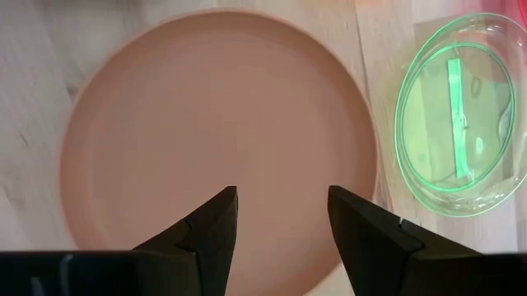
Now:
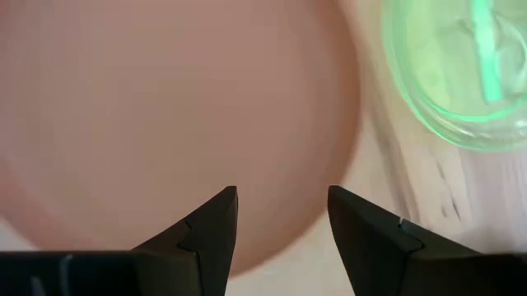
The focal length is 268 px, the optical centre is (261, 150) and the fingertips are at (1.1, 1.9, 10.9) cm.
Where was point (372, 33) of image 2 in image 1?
[380, 123]
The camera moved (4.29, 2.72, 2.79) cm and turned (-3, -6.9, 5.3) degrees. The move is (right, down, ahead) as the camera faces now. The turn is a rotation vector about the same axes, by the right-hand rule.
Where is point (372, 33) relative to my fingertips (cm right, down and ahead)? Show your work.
Match in image 1: (380, 123)
Lens distortion: small
With the camera's turn undone = (380, 123) rotated by (3, 6.9, -5.3) degrees = (418, 93)
Shift in y = 93 − 33 = 60 px
Pixels from centre = 93 − 150 = -57 px
Depth = (focal length × move down − pixels from centre × move ahead) ÷ shift = (268 × 2.72 − (-57) × 2.79) ÷ 60 = (728.96 − (-159.03)) ÷ 60 = 887.99 ÷ 60 = 14.8 cm
Right of the camera = (x − centre x) × depth ÷ focal length = (372 − 261) × 14.8 ÷ 268 = 6.1 cm
Down from the camera = (y − centre y) × depth ÷ focal length = (33 − 150) × 14.8 ÷ 268 = -6.5 cm
Offset = (right, down, depth) − fingertips = (6.1, -6.5, 14.8) − (1.1, 1.9, 10.9) = (5.0, -8.4, 3.9) cm
Between the fingers? no
